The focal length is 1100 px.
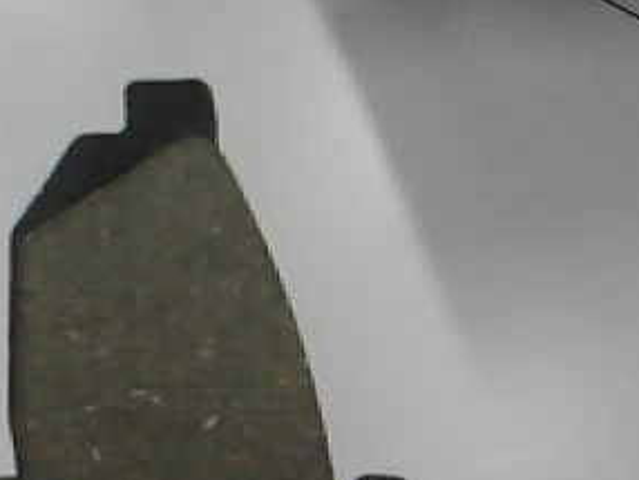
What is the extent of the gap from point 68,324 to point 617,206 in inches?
68.79

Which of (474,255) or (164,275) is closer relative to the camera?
(164,275)

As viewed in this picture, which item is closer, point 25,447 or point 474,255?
point 25,447

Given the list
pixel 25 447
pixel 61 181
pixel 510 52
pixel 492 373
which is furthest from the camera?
pixel 510 52

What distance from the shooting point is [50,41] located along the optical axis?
2.248 meters

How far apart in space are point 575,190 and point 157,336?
5.779 feet

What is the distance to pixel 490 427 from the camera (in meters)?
1.452

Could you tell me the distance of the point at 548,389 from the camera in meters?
1.504

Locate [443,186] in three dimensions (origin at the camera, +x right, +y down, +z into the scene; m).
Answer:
(0.200, -0.087, 1.851)

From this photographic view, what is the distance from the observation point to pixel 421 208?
1805 mm

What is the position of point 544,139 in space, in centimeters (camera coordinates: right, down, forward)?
(37.7, -17.0, 195.3)

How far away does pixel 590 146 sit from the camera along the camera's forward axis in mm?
1932

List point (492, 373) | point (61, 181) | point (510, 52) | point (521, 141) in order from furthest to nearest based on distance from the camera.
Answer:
point (510, 52), point (521, 141), point (492, 373), point (61, 181)

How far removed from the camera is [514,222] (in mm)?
1778

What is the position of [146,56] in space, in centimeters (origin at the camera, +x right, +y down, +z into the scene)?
(-34.5, -36.6, 219.2)

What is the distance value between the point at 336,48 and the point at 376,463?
1.040 meters

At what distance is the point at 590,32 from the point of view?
2225 mm

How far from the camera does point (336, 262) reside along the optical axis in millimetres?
1705

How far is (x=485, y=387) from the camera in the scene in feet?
4.944

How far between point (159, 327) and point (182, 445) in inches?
0.59

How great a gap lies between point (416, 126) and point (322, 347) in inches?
22.80

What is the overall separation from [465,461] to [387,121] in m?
0.772

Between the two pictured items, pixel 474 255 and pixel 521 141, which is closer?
pixel 474 255
